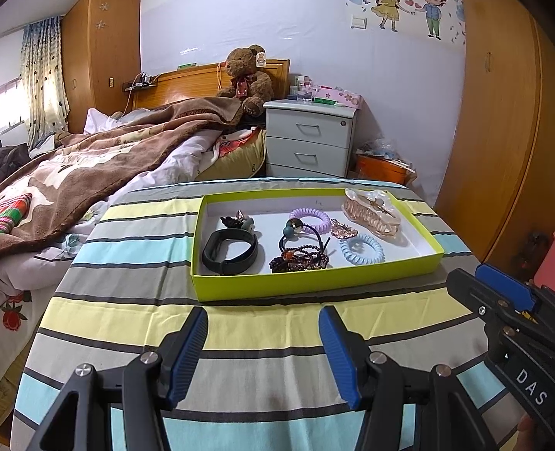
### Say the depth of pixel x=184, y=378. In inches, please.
around 2.7 in

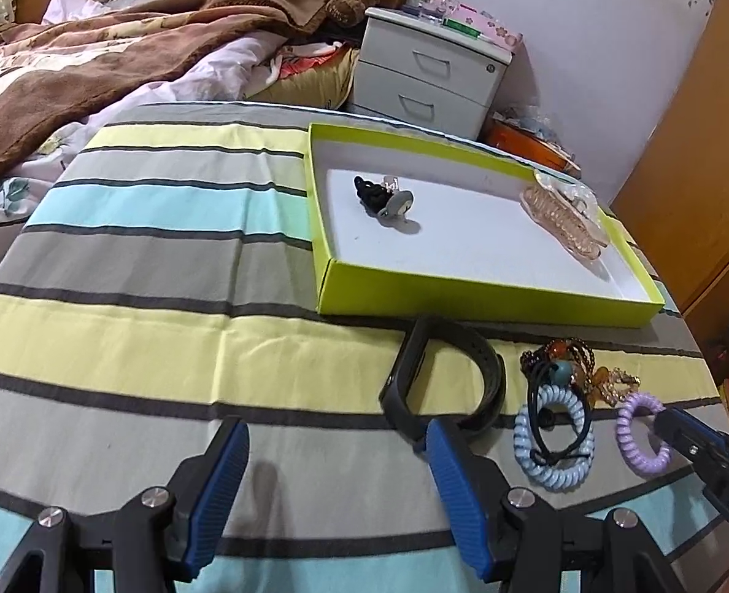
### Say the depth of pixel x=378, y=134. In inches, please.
around 10.5 in

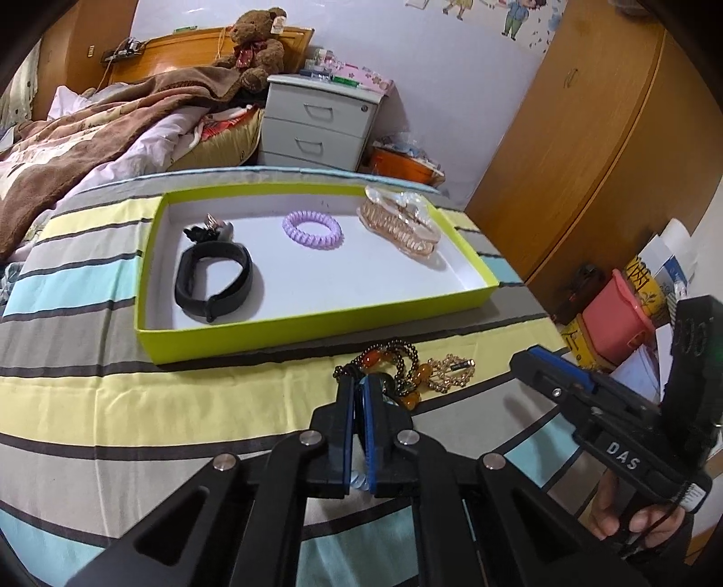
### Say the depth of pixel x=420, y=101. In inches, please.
around 40.7 in

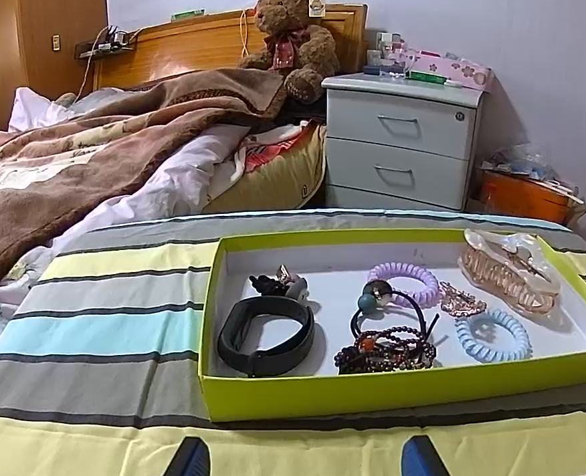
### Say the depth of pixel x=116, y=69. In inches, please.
around 74.5 in

